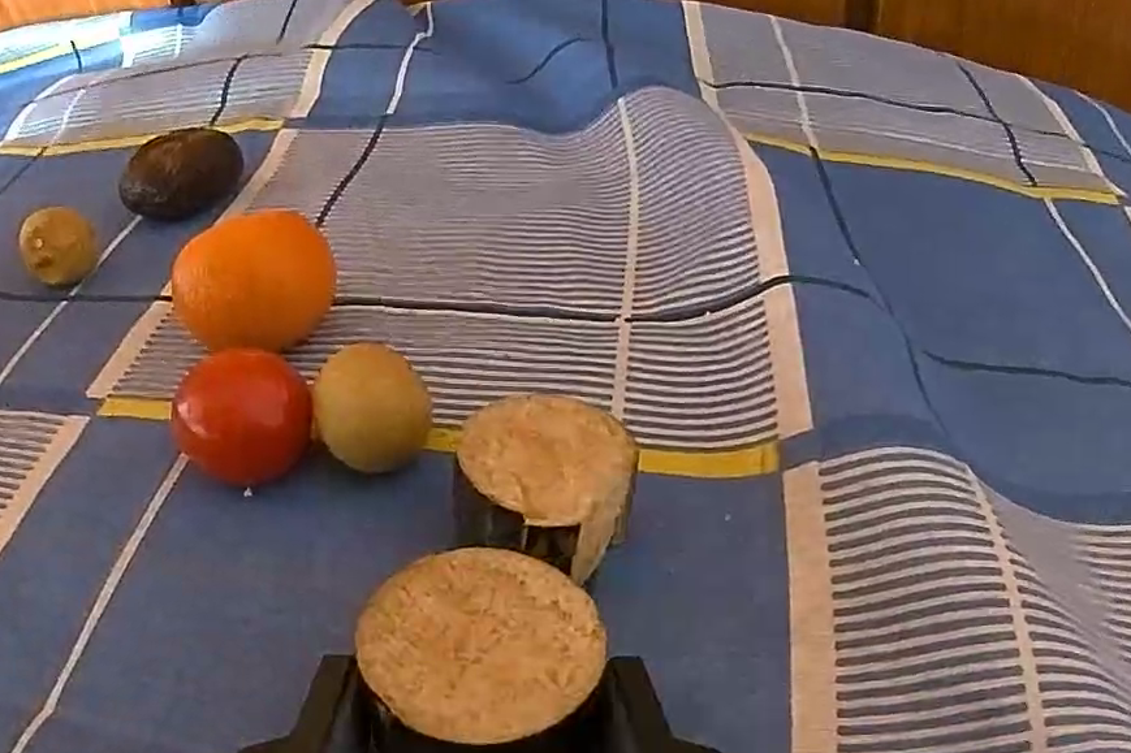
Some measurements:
To push the small brown fruit seen at (56, 245) away from the green-brown fruit seen at (371, 407), should I put my hand on the right or left side of the small brown fruit seen at (56, 245), as seen from the camera?
[A] right
[B] left
Answer:
[A]
From the camera's view, which side of the green-brown fruit seen at (371, 407) should I push, left or right, to slide it away from the small brown fruit seen at (56, 245)?
[A] right
[B] left
Answer:
[B]
To hide the red fruit seen at (241, 414), which half of the photo should you cover, the left or right?
[A] right
[B] left
Answer:
[B]
In a re-render with exponential distance fog, which would show stronger contrast, the green-brown fruit seen at (371, 407) or the dark fruit seen at (180, 173)?
[A] the dark fruit
[B] the green-brown fruit
Answer:
[B]
If this were one lens of a stereo pair, which would show the larger disparity between left and right images: the dark fruit seen at (180, 173) or the red fruit seen at (241, 414)?
[A] the red fruit
[B] the dark fruit
Answer:
[A]
